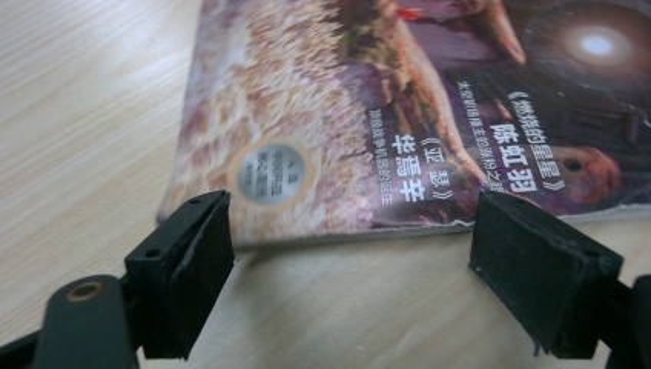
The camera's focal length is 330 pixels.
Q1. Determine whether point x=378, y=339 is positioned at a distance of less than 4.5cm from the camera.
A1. No

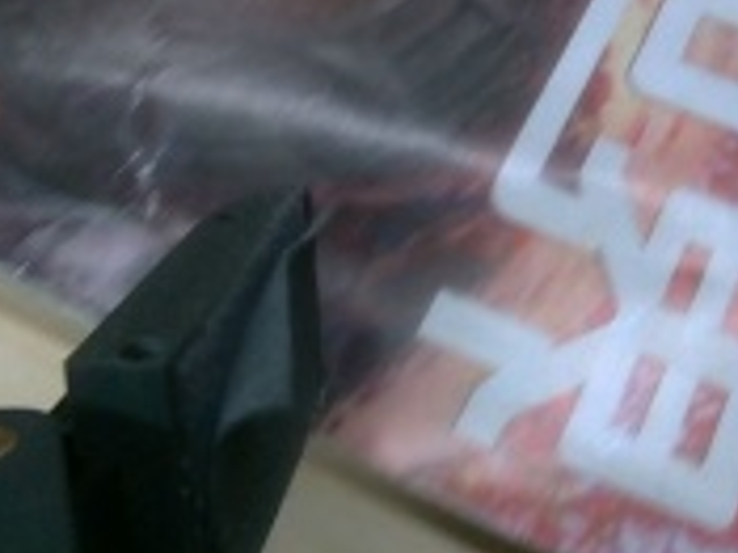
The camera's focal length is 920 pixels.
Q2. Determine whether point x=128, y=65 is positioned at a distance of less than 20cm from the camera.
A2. Yes

